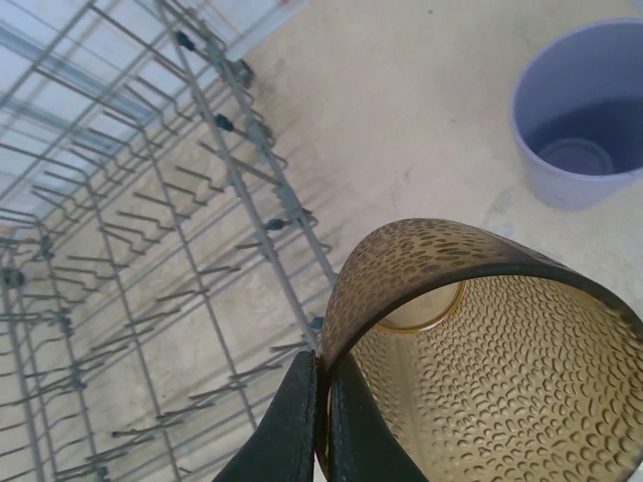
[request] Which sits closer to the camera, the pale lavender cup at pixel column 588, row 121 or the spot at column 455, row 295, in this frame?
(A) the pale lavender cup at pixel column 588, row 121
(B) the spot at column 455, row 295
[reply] B
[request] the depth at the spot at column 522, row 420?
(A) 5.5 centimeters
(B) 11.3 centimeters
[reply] B
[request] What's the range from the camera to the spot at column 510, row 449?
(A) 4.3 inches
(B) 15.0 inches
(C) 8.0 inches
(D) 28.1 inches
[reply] A
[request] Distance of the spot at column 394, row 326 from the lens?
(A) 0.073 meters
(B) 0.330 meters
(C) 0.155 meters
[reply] C
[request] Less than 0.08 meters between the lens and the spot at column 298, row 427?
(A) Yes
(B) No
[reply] A
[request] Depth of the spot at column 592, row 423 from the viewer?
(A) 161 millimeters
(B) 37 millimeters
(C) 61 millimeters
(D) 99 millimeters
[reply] D
